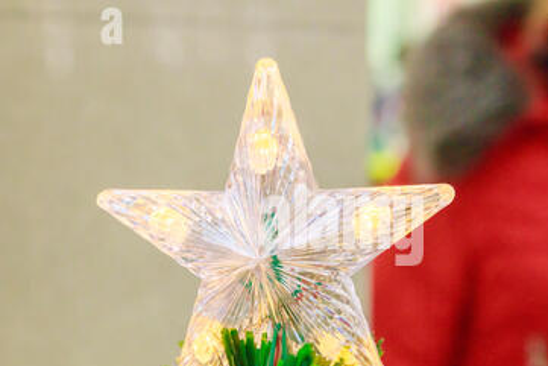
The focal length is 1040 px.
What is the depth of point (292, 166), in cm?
43.9
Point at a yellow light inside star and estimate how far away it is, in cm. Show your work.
Position in the image: (263, 151)
Edge pixels: (261, 128), (263, 173)
Apparent size = sqrt((263 - 261)**2 + (173 - 128)**2) = 45 px
True size ~ 1.9 cm
Depth = focal length * true size / apparent size = 1040 * 1.9 / 45 = 43.9 cm
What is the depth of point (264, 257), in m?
0.43
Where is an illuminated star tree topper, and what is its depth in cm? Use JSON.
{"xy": [277, 245], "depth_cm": 42.9}
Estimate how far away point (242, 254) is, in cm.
42.9
